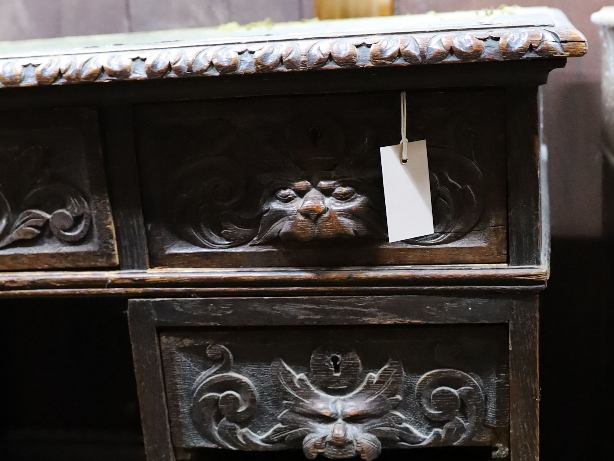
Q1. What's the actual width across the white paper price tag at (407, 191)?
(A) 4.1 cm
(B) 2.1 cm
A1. A

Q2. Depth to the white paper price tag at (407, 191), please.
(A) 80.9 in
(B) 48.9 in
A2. B

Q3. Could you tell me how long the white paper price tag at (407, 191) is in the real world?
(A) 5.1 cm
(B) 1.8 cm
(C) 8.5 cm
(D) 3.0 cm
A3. C

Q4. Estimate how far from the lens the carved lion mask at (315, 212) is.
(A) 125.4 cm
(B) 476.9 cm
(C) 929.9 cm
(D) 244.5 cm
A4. A

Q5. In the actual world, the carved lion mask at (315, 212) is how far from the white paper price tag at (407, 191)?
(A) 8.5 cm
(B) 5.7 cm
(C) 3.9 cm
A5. A

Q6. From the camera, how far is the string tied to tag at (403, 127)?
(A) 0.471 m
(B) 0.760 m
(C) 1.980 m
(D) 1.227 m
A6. D

